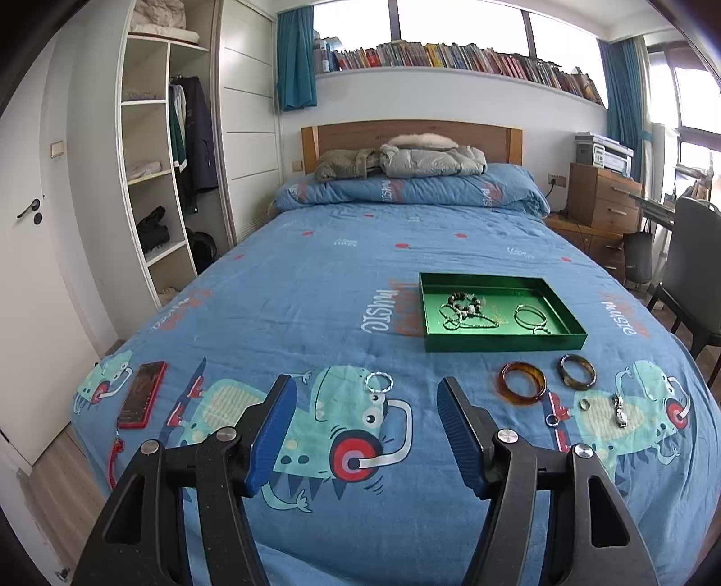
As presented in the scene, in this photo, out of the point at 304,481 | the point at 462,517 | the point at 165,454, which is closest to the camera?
the point at 165,454

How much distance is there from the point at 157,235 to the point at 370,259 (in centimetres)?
108.7

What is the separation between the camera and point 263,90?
1418 mm

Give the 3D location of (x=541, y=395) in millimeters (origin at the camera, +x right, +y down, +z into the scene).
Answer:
(241, 122, 315)

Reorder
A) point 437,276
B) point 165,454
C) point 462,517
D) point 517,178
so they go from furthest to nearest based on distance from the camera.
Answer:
point 517,178 > point 437,276 > point 462,517 > point 165,454

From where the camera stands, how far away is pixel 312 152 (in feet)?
5.774

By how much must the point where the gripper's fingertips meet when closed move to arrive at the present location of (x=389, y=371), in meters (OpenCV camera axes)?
(0.033, 0.059, 0.267)

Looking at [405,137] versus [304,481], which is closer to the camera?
[304,481]

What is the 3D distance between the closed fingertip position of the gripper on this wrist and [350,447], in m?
0.217

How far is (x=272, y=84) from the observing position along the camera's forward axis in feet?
4.915

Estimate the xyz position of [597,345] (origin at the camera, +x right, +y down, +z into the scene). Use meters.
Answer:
(0.436, 0.072, 0.388)

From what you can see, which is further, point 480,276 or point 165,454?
point 480,276

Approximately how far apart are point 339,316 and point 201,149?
130.0cm

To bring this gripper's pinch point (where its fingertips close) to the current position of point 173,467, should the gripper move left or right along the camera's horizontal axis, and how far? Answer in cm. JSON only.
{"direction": "left", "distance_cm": 5.7}

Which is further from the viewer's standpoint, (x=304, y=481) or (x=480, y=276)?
(x=480, y=276)

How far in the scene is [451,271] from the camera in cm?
66.3

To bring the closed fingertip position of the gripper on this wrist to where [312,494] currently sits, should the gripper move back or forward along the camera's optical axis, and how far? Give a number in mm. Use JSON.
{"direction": "forward", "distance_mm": 120}

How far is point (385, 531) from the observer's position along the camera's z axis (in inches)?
8.42

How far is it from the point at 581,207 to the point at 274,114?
2358 millimetres

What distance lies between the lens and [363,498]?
24.5 centimetres

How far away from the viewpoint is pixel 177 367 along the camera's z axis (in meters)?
0.424

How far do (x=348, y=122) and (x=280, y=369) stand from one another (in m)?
1.847

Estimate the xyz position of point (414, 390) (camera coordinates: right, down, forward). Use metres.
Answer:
(0.065, 0.114, 0.365)

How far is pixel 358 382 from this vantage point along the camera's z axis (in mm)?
383

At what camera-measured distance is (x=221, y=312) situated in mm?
571

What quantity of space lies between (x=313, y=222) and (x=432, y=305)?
0.802 m

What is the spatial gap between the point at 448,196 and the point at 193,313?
4.231 ft
